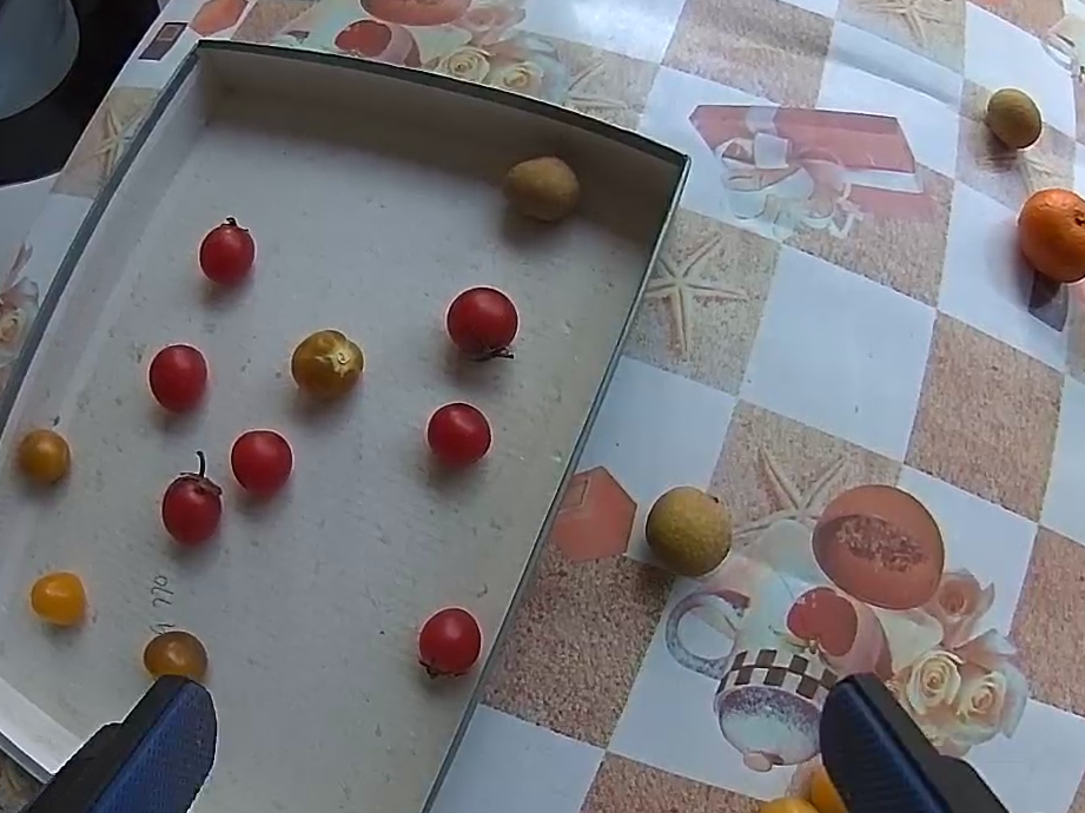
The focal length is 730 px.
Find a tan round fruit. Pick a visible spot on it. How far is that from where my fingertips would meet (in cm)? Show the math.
Where the fingertips would meet: at (521, 676), depth ≈ 12.9 cm
Tan round fruit: at (687, 524), depth ≈ 21.3 cm
Forward = object depth − fingertip depth = 21.3 − 12.9 = 8.4 cm
Right of the fingertips ≈ 5.0 cm
Down from the fingertips ≈ -2.2 cm
Straight-line distance = √(forward² + right² + down²) = √(8.4² + 5.0² + (-2.2)²) = 10.0 cm
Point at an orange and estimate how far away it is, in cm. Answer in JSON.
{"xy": [1060, 232], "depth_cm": 20.9}
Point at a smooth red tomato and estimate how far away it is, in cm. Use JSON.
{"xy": [458, 429], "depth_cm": 22.7}
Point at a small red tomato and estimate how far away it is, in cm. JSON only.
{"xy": [451, 636], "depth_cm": 21.9}
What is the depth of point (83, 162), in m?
0.280
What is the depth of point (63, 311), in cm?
24.0
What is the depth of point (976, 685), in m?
0.218
